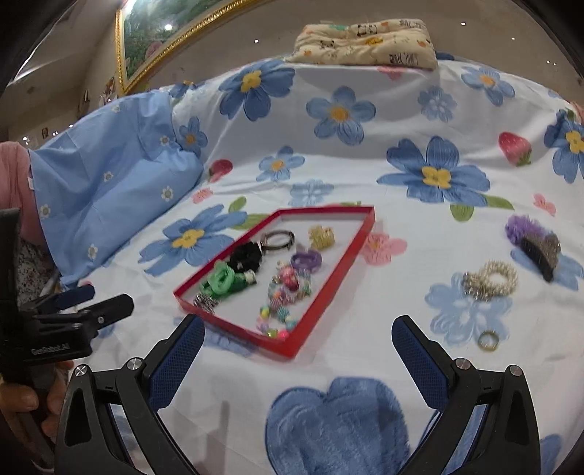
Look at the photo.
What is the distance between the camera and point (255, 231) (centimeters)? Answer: Roughly 43.1 centimeters.
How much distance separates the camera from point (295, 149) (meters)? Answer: Roughly 0.602 meters.
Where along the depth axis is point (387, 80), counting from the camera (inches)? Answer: Roughly 16.8 inches.
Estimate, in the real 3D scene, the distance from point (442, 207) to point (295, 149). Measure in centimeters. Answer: Roughly 42.9 centimeters.
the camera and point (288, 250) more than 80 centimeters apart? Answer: No.
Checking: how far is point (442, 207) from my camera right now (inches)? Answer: Roughly 13.5 inches.
